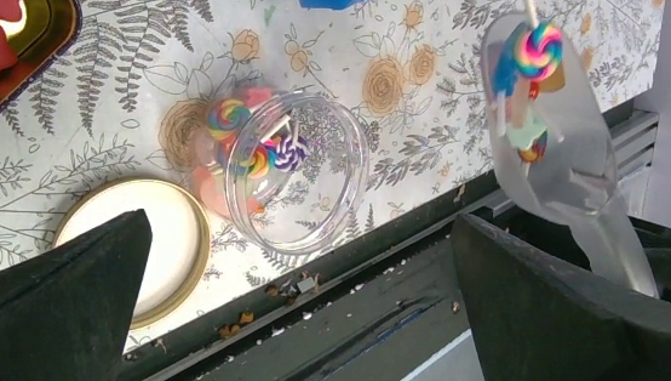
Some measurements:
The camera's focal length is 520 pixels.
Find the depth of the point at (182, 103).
27.2 cm
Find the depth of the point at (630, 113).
70.8 cm
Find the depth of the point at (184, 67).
26.7 cm
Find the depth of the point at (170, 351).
33.1 cm
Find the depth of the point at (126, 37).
24.3 cm
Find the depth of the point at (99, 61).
23.8 cm
